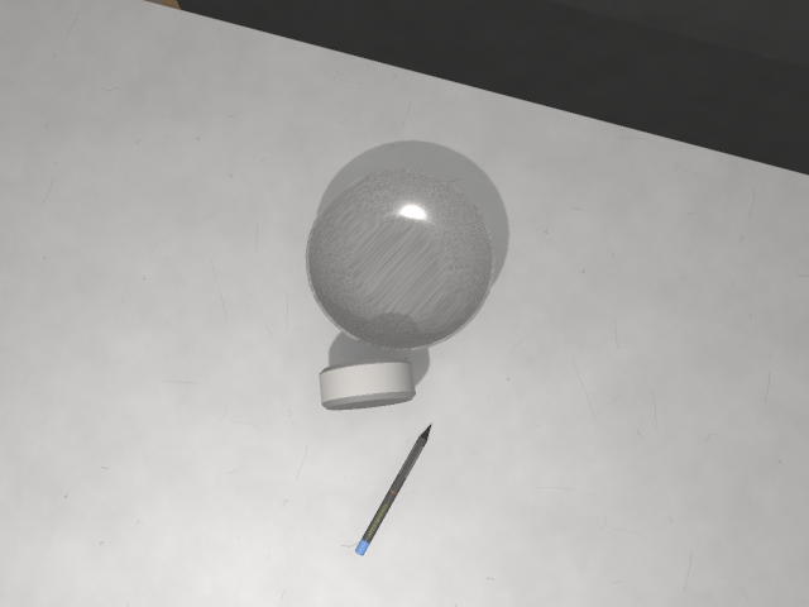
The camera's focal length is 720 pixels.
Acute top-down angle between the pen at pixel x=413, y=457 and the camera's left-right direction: 60 degrees
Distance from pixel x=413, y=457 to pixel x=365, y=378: 10.9 centimetres
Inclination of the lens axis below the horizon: 77 degrees
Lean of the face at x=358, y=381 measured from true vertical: 80 degrees
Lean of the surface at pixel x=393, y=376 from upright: 55 degrees
